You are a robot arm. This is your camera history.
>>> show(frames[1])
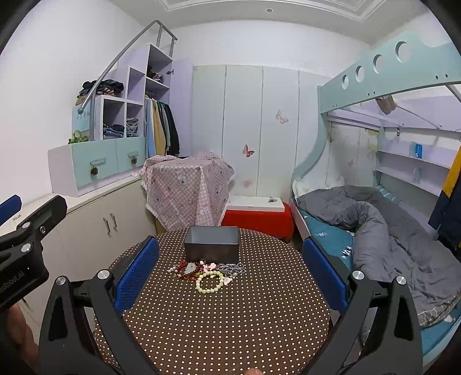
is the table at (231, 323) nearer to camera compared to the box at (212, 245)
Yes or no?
Yes.
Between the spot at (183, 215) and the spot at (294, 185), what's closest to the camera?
The spot at (183, 215).
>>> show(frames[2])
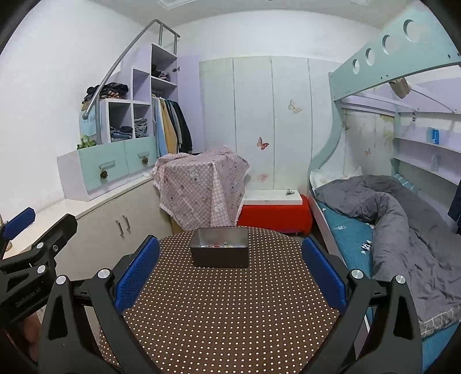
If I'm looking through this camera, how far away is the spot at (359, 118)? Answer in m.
Roughly 1.39 m.
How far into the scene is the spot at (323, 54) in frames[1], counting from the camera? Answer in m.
Roughly 1.39 m.
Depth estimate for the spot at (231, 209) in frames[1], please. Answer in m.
Roughly 1.67 m.
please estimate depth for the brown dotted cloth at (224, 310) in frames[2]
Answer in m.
Roughly 0.29 m.
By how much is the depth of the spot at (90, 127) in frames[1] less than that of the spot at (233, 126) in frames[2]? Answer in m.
0.96 m.
